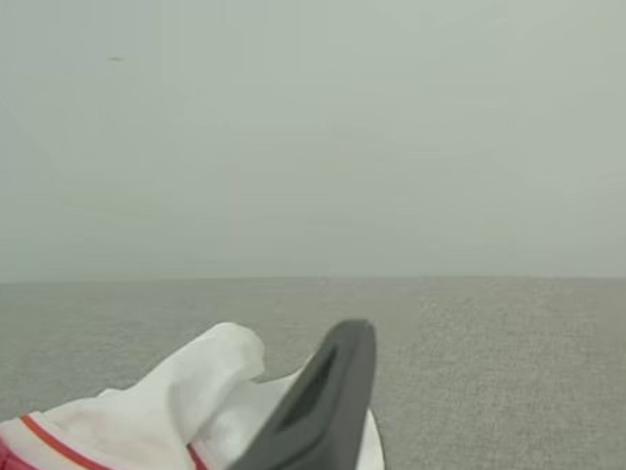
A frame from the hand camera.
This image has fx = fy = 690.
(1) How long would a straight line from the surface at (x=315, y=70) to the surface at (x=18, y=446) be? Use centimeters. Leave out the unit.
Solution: 46.4
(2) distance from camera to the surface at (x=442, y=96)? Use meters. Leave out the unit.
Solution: 0.643
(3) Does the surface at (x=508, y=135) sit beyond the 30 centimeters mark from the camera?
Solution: yes
